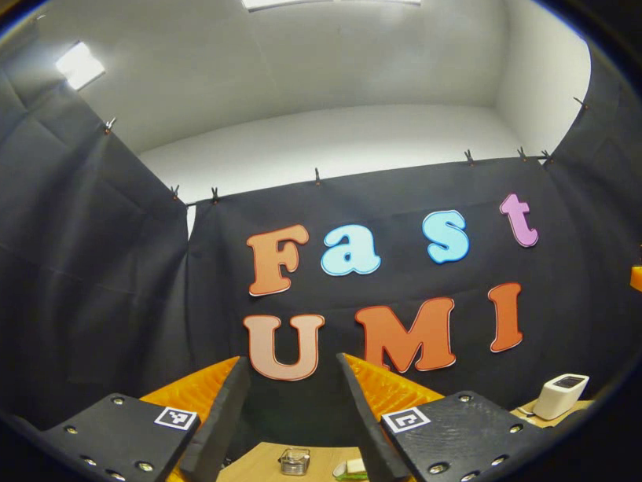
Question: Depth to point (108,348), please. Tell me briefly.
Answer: 0.515m from the camera.

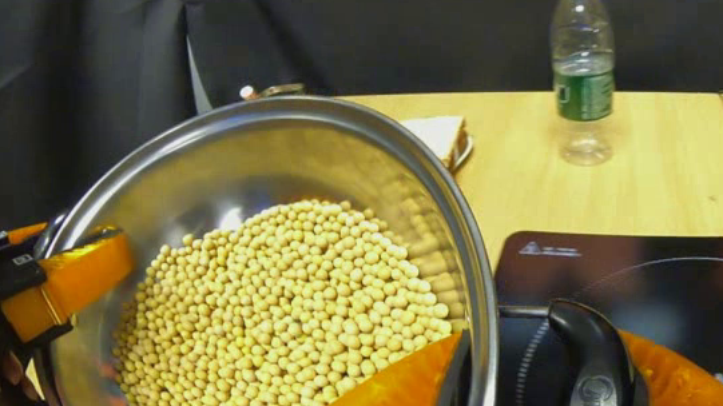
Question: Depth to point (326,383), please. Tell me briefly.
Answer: 0.190m from the camera.

